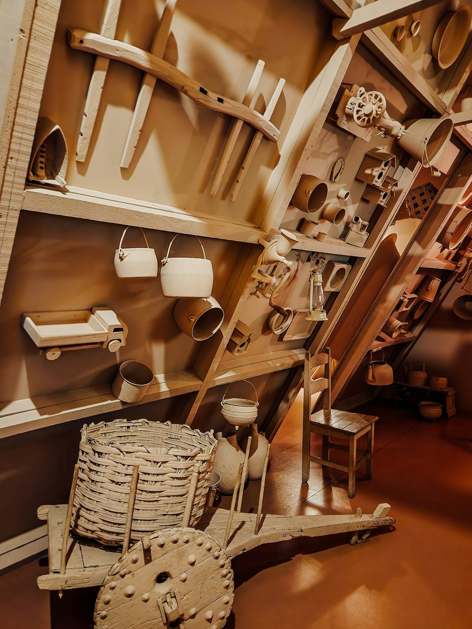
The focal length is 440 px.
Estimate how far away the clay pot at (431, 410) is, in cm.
524.6
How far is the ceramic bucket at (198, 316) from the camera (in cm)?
225.6
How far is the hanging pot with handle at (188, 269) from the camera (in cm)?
188.6
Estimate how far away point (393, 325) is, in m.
4.664
